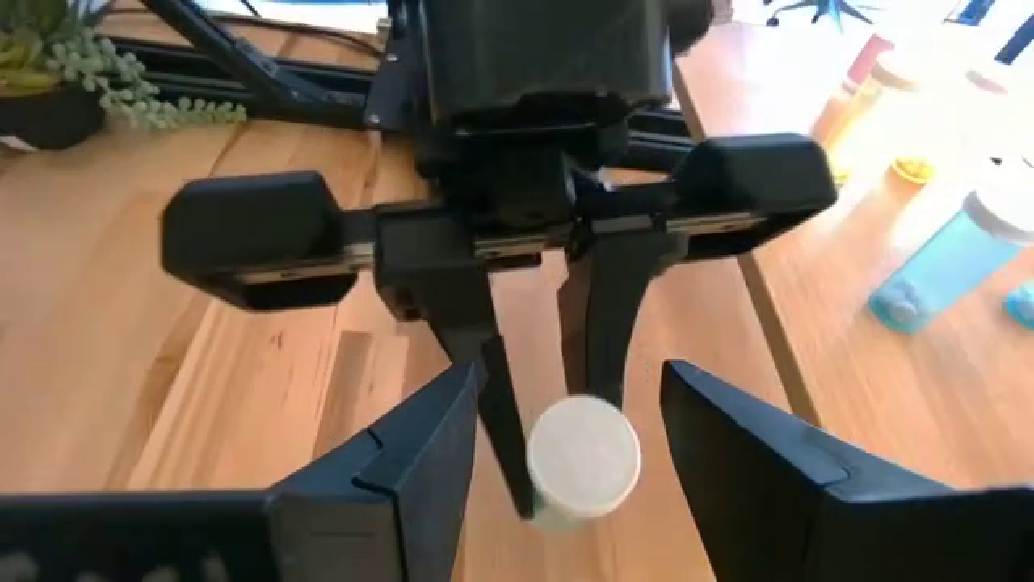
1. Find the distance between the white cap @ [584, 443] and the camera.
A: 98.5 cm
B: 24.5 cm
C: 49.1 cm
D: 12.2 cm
D
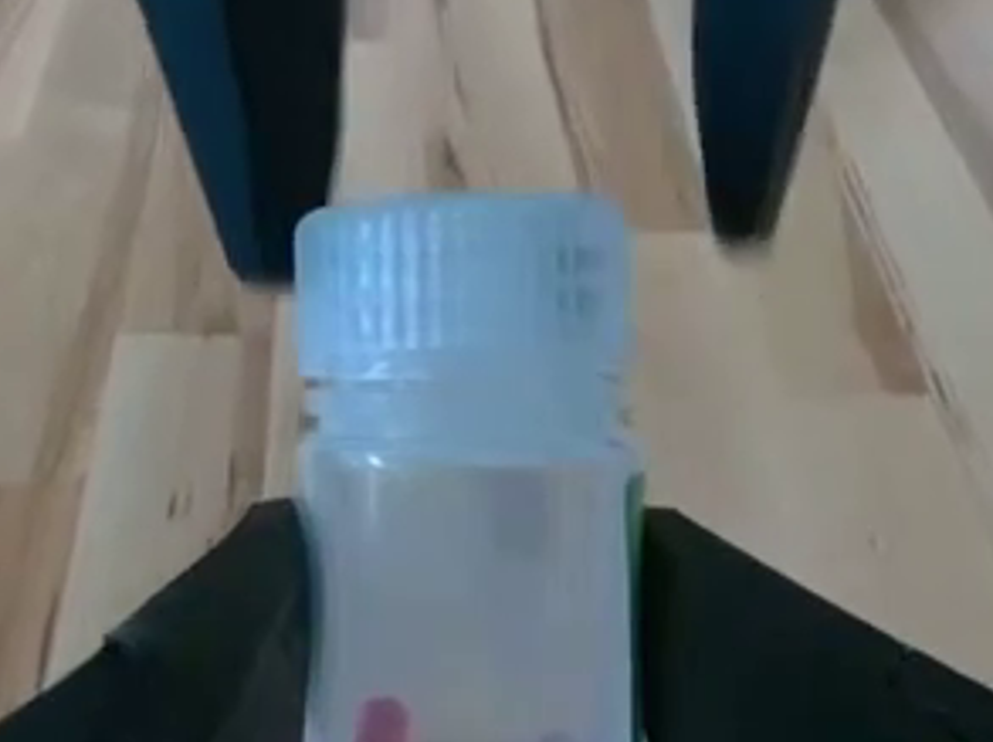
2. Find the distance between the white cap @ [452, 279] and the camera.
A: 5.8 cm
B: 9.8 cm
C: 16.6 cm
B
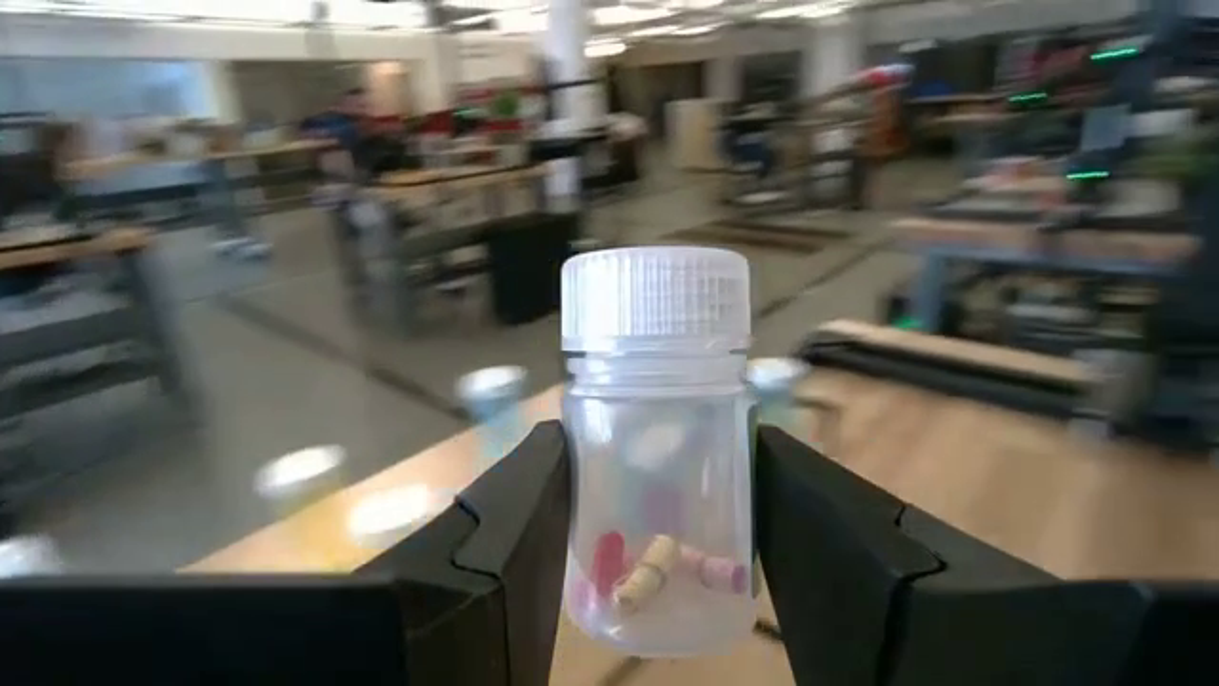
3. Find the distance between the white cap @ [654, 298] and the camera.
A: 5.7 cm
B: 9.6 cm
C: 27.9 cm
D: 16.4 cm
B
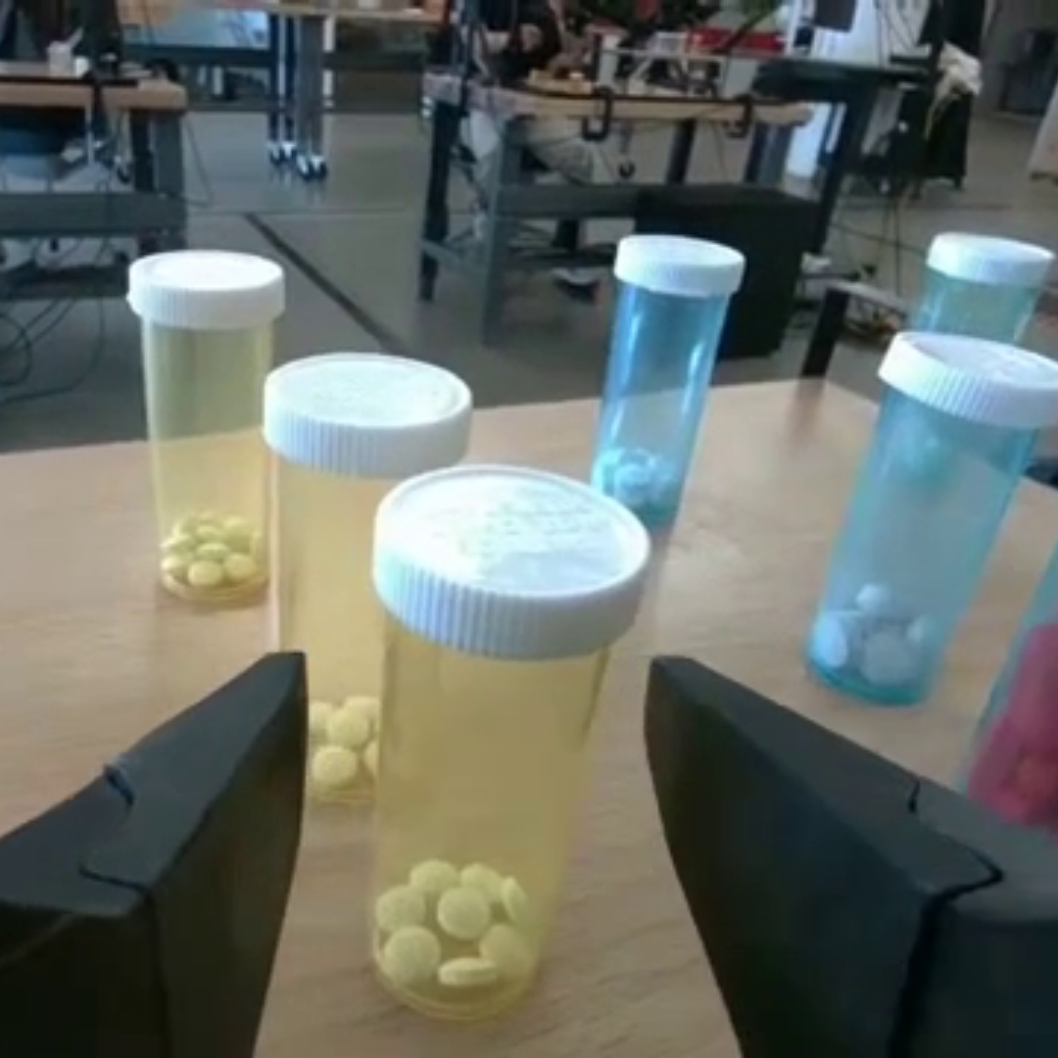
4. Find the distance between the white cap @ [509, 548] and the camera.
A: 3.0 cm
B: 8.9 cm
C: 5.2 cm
B
